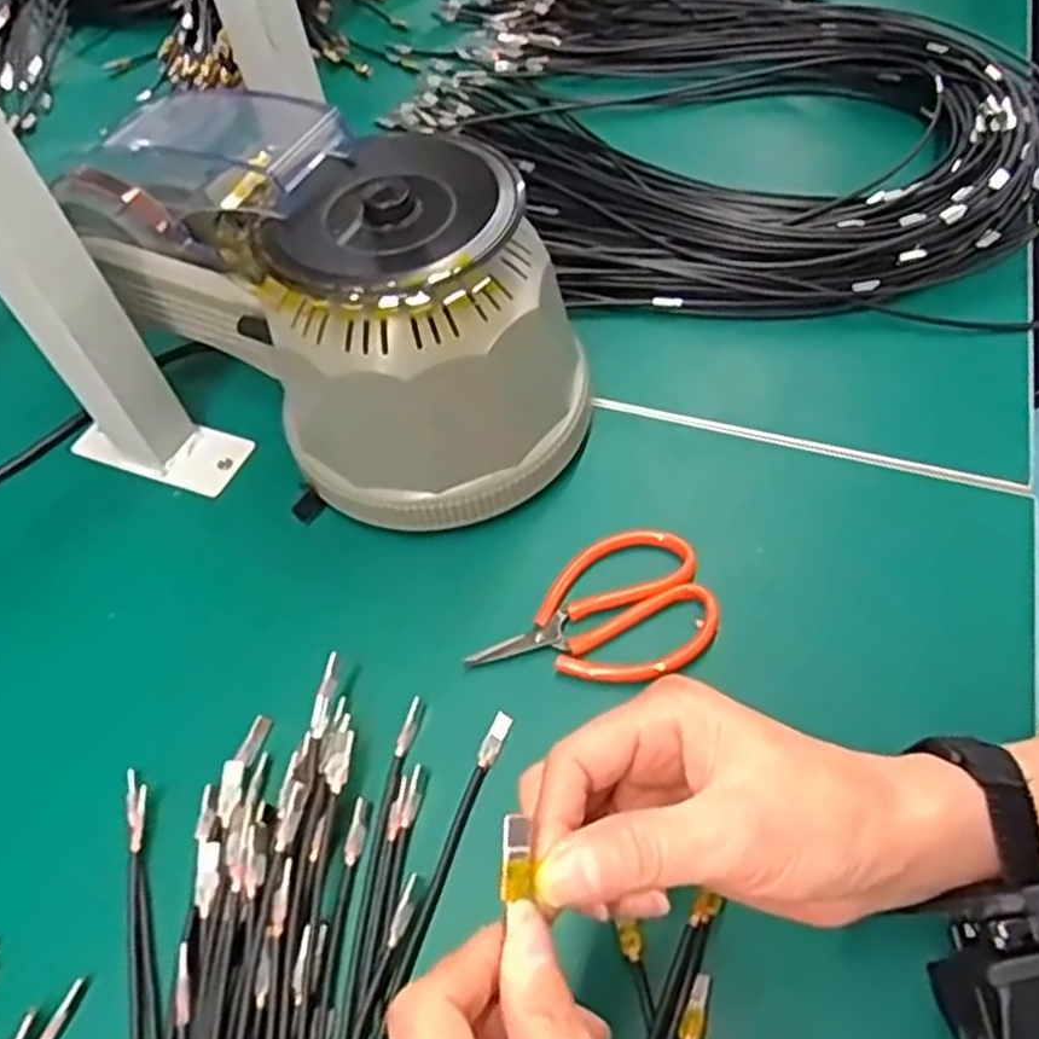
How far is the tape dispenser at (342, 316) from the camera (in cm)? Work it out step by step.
Opposite edges: (158, 98), (550, 483)
Physical size parallel to the image plane ~ 28.4 cm
Apparent size = sqrt((550 - 158)**2 + (483 - 98)**2) = 549 px
Focal length ~ 860 px
Depth = focal length * physical size / apparent size = 860 * 28.4 / 549 = 44.5 cm
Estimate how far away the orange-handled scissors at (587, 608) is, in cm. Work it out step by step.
Opposite edges: (464, 663), (719, 606)
Physical size parallel to the image plane ~ 12.0 cm
Apparent size = sqrt((719 - 464)**2 + (663 - 606)**2) = 261 px
Depth = focal length * physical size / apparent size = 860 * 12.0 / 261 = 39.5 cm
